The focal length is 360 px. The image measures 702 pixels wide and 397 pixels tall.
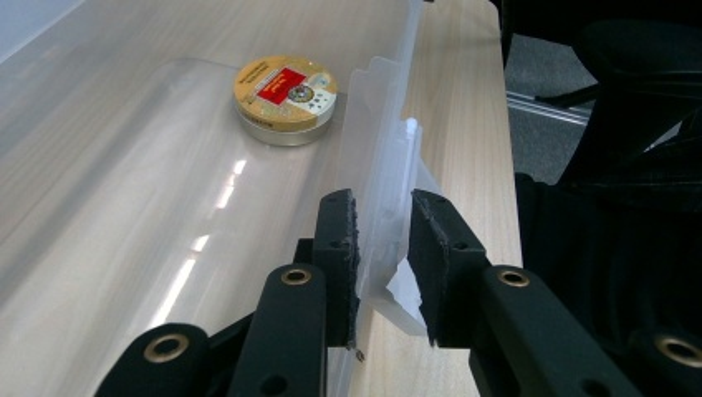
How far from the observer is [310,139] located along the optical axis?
24.8cm

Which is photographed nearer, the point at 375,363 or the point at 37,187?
the point at 375,363

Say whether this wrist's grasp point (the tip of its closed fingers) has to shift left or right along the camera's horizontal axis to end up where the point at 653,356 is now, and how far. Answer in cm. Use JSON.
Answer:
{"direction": "right", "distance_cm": 3.7}

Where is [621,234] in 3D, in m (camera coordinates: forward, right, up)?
(0.316, 0.240, -0.031)

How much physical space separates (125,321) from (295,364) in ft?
0.55

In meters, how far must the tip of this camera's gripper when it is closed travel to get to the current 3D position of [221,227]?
0.13

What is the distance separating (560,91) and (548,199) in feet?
4.31

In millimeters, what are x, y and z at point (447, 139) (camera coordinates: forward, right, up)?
(277, 74, 46)

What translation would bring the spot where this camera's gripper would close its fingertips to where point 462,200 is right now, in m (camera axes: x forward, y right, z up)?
(0.133, 0.067, 0.006)

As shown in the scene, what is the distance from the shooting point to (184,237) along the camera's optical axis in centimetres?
20.4

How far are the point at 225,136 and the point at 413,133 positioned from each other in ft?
0.55

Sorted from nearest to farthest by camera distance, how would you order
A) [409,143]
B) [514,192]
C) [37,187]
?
[409,143], [37,187], [514,192]

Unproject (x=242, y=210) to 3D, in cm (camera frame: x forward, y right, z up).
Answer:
(21.8, -6.6, -0.7)

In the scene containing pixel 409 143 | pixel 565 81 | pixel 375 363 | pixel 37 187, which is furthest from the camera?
pixel 565 81

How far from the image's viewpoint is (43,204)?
20.4cm

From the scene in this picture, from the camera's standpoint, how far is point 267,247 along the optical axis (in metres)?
0.21

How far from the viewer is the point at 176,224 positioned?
0.21 meters

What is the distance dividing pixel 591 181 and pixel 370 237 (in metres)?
0.46

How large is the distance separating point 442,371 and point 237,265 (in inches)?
4.82

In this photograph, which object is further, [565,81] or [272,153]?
[565,81]

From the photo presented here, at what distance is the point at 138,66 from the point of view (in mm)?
276

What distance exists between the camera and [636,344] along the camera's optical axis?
5.8cm

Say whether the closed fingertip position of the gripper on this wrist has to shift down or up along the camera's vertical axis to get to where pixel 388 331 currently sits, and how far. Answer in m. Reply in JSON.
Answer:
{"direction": "down", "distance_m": 0.064}

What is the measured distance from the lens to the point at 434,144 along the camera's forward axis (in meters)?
0.27

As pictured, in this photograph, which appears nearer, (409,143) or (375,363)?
(409,143)

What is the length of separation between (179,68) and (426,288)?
0.28m

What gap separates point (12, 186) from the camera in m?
0.21
